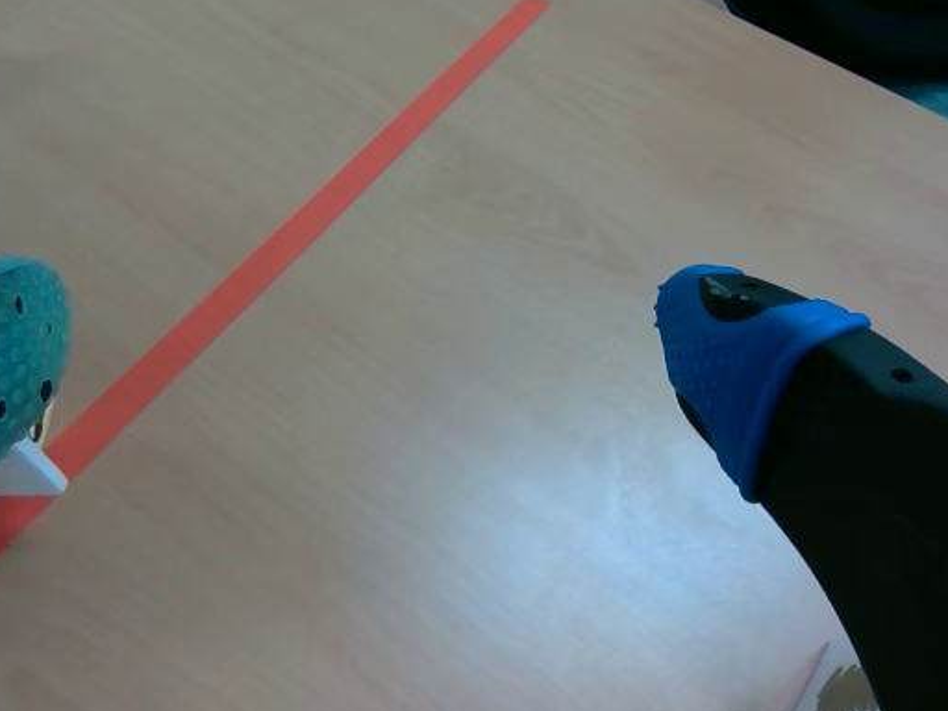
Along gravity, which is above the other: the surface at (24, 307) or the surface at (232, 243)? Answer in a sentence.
The surface at (24, 307) is higher.
